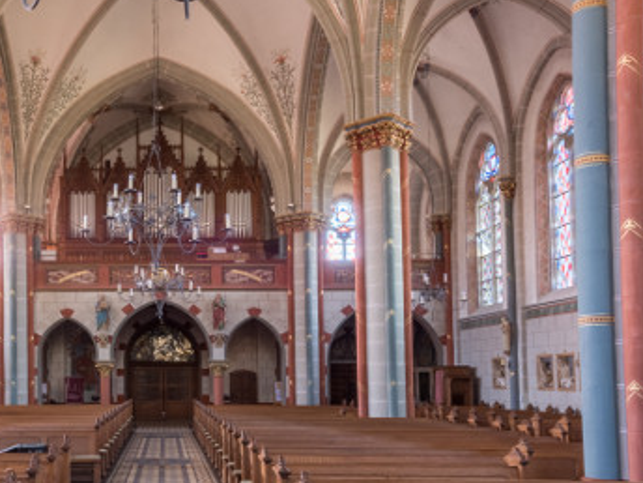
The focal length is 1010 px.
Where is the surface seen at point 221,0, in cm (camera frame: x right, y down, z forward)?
(-230, -558, 2323)

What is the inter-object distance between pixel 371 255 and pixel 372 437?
5299mm

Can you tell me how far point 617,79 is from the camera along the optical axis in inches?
318

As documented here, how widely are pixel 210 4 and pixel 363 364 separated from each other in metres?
9.79

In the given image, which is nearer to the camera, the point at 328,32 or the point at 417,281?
the point at 328,32

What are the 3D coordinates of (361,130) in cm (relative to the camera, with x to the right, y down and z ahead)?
(67, -194, 1788)

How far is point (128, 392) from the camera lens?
32372 mm

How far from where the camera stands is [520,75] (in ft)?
79.8

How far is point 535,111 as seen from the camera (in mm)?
24442

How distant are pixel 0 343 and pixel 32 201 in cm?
481

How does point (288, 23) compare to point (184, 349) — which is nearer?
point (288, 23)

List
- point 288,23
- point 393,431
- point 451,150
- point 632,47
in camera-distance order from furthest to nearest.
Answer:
point 451,150 → point 288,23 → point 393,431 → point 632,47

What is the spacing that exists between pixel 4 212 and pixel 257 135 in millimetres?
7024

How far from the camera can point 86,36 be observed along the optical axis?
76.5 feet

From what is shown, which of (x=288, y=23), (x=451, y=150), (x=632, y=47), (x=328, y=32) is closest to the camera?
(x=632, y=47)

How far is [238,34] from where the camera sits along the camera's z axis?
79.3 feet

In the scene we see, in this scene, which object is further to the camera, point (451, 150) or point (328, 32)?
point (451, 150)

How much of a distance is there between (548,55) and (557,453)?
14538mm

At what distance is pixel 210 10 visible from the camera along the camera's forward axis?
23758mm

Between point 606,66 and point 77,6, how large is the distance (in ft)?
54.5

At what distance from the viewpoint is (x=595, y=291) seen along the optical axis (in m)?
8.26

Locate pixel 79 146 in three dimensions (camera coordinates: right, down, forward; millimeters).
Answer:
(-8052, -3139, 33049)

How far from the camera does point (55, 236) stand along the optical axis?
105ft
